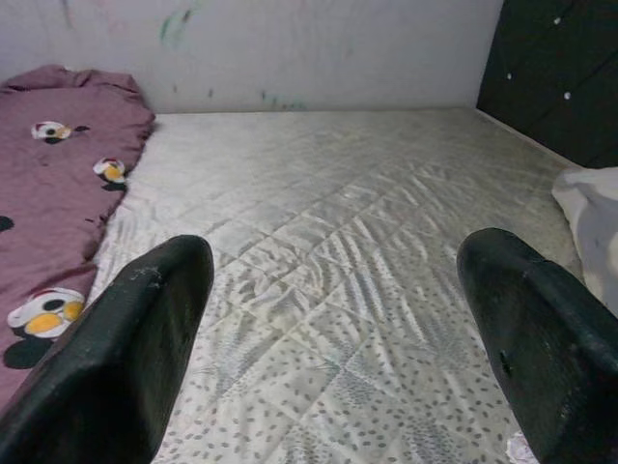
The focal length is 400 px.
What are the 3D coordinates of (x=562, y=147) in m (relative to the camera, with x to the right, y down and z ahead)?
(0.726, -0.244, 1.130)

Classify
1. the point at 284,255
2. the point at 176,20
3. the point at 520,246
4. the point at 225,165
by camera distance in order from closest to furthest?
the point at 520,246 → the point at 284,255 → the point at 225,165 → the point at 176,20

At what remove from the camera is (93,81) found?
1.185 metres

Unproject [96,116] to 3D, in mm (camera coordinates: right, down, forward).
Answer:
(-598, -321, 1095)

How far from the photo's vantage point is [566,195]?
80.9 cm

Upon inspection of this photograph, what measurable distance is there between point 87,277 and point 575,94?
49.32 inches

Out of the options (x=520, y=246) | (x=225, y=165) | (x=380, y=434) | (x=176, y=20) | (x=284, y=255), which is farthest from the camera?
(x=176, y=20)

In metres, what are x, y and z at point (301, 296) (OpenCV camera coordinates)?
(-0.014, 0.100, 0.615)

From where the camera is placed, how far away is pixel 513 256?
3.15 inches

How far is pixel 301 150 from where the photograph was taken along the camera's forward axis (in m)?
1.100

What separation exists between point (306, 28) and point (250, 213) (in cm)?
77.9

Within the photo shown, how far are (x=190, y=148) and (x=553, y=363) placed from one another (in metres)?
1.107

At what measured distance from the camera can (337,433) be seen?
0.433m

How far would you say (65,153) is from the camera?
37.32 inches

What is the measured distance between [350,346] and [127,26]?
117.1 centimetres

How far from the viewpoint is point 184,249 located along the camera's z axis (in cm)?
8.8

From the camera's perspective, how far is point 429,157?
109.6 cm

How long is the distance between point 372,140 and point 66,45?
3.129 feet

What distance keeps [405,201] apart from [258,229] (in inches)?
13.28

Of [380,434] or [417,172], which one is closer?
[380,434]

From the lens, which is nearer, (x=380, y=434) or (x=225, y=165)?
(x=380, y=434)

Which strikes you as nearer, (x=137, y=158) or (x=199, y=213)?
(x=199, y=213)

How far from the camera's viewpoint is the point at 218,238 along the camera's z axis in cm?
73.8
